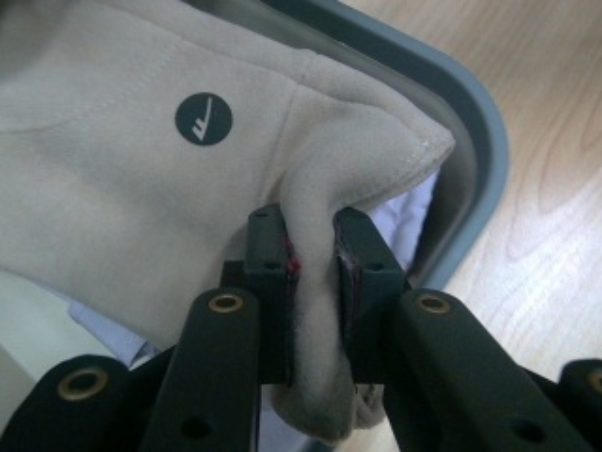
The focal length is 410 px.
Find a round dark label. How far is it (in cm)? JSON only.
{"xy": [204, 117], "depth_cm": 13.5}
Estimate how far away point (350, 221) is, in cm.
9.3
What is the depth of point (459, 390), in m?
0.05
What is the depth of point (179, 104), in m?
0.14
